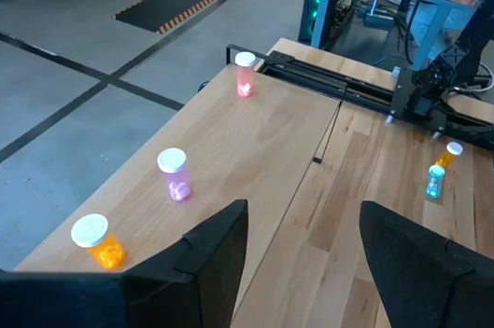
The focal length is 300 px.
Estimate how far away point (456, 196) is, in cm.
56.6
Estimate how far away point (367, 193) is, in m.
0.55
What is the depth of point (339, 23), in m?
2.45
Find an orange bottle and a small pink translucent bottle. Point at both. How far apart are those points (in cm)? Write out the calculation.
Orange bottle: pixel (91, 236), depth ≈ 23.4 cm
Small pink translucent bottle: pixel (173, 157), depth ≈ 29.3 cm
Difference across the image ≈ 7.7 cm
Depth difference = 29.3 - 23.4 = 5.9 cm
Straight-line distance = √(difference across the image² + depth difference²) = √(7.7² + 5.9²) = 9.7 cm
